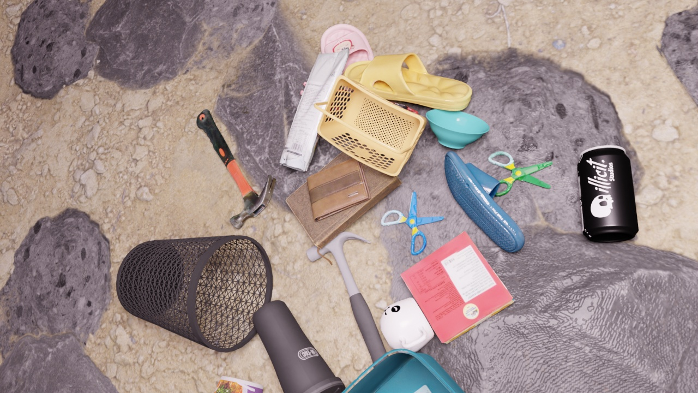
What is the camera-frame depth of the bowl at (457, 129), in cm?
95.9
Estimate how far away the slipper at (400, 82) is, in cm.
100.1
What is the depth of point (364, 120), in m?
1.009
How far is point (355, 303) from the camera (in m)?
0.928
